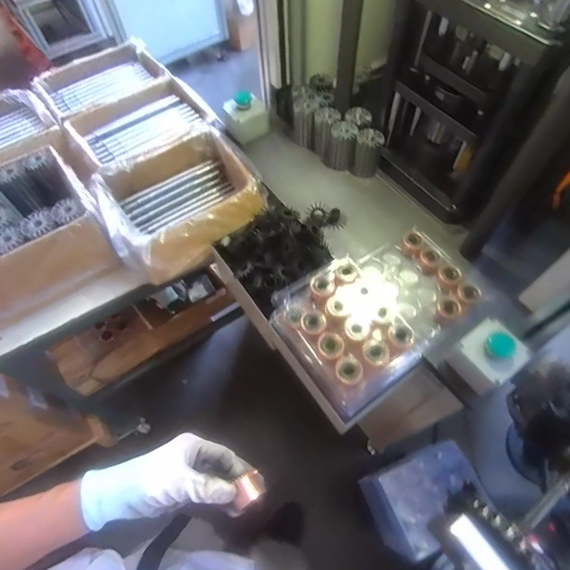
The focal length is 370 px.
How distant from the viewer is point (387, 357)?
0.507 m

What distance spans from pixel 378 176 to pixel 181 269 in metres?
0.447

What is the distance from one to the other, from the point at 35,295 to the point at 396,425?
1.120 meters

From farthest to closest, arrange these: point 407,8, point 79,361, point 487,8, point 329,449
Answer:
1. point 329,449
2. point 79,361
3. point 407,8
4. point 487,8

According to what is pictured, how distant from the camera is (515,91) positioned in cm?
49.0

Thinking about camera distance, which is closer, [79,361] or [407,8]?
[407,8]

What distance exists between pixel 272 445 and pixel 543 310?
1.235 m

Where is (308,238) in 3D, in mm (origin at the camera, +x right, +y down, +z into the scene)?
(44, -86, 682)

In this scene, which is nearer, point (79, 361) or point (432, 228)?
point (432, 228)

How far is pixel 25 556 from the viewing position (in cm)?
35.3

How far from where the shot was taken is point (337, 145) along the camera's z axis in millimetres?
732

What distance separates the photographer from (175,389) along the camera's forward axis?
4.618 ft

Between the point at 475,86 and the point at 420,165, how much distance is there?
18.0 cm

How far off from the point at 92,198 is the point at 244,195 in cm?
29.3

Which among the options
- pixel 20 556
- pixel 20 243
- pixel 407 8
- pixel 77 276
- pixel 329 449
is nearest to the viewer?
pixel 20 556

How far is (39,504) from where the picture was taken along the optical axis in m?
0.363

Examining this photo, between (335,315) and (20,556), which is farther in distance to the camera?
(335,315)

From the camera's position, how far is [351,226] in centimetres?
71.0

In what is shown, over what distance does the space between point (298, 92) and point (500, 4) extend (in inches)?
16.32

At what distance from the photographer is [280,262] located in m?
0.677

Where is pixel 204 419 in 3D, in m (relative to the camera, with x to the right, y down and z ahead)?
(-0.313, 0.525, 1.453)

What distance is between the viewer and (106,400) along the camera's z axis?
126.6 cm

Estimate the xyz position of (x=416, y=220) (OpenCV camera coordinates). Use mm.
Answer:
(256, -126, 710)
